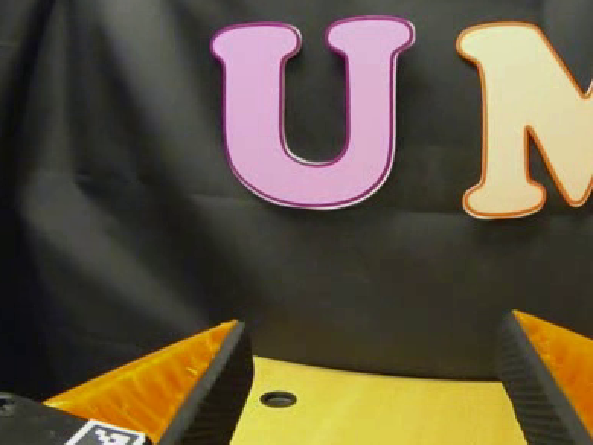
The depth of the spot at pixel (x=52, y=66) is 772 millimeters.
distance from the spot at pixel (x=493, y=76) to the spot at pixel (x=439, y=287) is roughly 348 millimeters
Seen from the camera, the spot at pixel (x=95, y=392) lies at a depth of 112 millimeters.
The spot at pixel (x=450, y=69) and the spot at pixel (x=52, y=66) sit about 689 millimeters from each other.
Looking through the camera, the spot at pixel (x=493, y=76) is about 585 millimeters away.
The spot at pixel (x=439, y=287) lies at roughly 683 millimeters from the camera.
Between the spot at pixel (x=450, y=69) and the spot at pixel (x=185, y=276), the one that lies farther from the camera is the spot at pixel (x=185, y=276).
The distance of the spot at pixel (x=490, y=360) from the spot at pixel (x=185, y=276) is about 502 millimeters.
